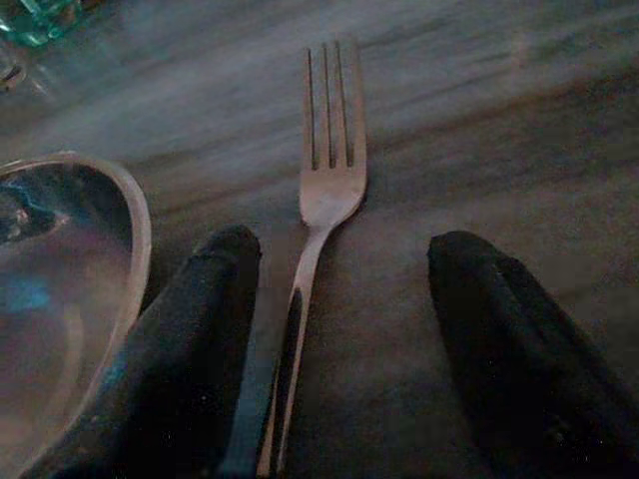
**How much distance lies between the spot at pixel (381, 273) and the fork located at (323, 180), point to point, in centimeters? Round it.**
About 4 centimeters, straight-line.

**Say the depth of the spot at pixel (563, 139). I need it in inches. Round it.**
Roughly 4 inches.

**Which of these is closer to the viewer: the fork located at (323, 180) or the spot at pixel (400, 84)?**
The fork located at (323, 180), by the look of it.

